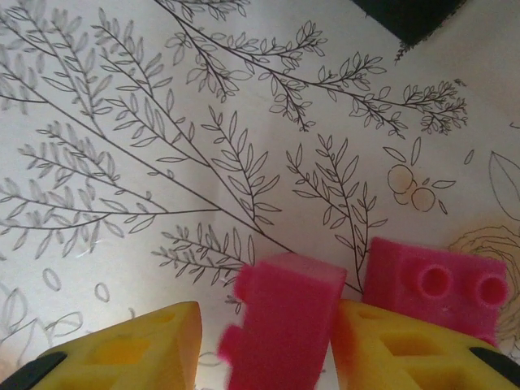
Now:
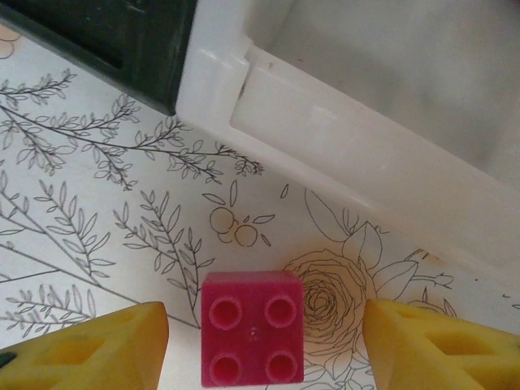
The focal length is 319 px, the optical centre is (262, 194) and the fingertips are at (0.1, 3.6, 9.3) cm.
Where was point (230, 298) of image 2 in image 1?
[442, 267]
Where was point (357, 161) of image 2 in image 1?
out of view
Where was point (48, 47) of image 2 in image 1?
out of view
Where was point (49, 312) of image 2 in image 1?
[206, 254]
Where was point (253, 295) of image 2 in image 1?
[461, 268]
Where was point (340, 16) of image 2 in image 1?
out of view
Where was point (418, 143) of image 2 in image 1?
out of view
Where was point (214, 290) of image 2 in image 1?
[426, 256]
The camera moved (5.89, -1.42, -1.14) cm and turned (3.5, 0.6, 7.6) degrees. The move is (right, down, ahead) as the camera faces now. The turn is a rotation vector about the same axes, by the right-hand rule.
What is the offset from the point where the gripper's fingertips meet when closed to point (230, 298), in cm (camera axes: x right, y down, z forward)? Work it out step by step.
Same point in image 1: (442, 267)
Lens distortion: small
Without the rotation = (442, 267) rotated by (-3.5, -0.6, -7.6) degrees = (449, 263)
Parallax in x = 449 - 230 = 219 px
Pixels from centre = 449 - 262 = 187 px
Depth = (focal length * move right - pixels from centre * move ahead) / parallax = (319 * 5.89 - 187 * (-1.14)) / 219 = (1878.91 - (-213.18)) / 219 = 2092.09 / 219 = 9.6 cm
Right of the camera = (x - centre x) * depth / focal length = (230 - 262) * 9.6 / 319 = -1.0 cm
Down from the camera = (y - centre y) * depth / focal length = (298 - 194) * 9.6 / 319 = 3.1 cm
From the fingertips = (right, down, depth) - fingertips = (-1.0, 3.1, 9.6) - (0.1, 3.6, 9.3) = (-1.1, -0.5, 0.3) cm
Between the fingers? yes
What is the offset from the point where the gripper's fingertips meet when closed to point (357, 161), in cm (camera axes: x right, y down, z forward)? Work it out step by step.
Same point in image 1: out of view, so can't triangulate
Depth ≈ 8.4 cm
Right of the camera = (x - centre x) * depth / focal length = (357 - 262) * 8.4 / 319 = 2.5 cm
Down from the camera = (y - centre y) * depth / focal length = (161 - 194) * 8.4 / 319 = -0.9 cm
From the fingertips = (right, down, depth) - fingertips = (2.5, -0.9, 8.4) - (0.1, 3.6, 9.3) = (2.4, -4.5, -0.9) cm
Between the fingers? no
